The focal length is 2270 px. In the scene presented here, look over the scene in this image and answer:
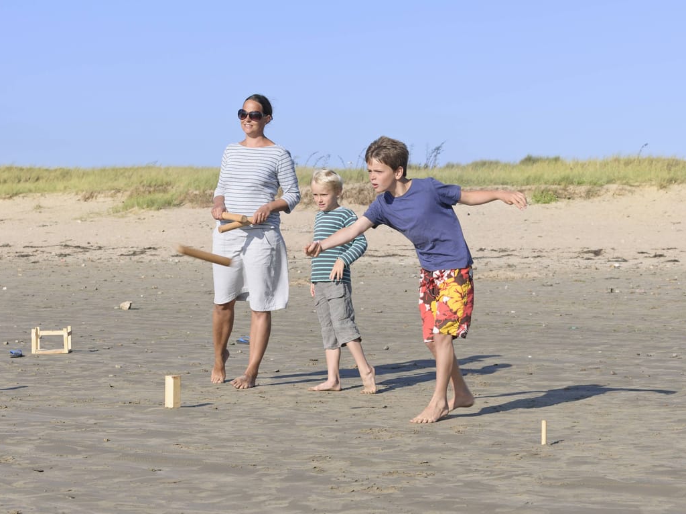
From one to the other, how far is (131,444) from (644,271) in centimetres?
2070

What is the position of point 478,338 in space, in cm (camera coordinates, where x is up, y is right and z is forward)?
(-71, 118, 1971)

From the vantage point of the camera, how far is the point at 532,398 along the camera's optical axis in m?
13.8

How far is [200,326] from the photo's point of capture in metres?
21.1

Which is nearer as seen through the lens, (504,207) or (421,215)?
(421,215)

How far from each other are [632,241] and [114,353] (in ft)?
69.2

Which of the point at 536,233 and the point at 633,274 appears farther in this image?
the point at 536,233

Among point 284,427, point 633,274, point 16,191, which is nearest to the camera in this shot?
point 284,427

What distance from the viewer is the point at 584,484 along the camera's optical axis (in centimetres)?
941

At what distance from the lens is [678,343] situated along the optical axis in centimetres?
1886

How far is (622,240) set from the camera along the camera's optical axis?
37888 millimetres

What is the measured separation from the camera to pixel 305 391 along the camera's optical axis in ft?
47.3

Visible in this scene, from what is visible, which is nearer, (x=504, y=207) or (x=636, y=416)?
(x=636, y=416)

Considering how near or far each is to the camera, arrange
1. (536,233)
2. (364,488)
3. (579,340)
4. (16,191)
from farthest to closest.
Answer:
1. (16,191)
2. (536,233)
3. (579,340)
4. (364,488)

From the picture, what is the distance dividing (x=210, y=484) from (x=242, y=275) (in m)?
5.49

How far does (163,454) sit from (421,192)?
249cm

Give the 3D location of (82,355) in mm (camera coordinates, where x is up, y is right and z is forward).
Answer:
(-753, -1998, 17427)

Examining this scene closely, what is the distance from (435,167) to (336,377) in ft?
138

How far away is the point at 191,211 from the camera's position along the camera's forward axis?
4600cm

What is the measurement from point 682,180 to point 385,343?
1079 inches

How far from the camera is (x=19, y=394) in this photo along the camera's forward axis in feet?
45.1

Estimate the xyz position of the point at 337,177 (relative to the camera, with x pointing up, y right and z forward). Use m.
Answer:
(0.50, -0.04, 14.34)

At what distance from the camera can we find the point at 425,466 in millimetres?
10133
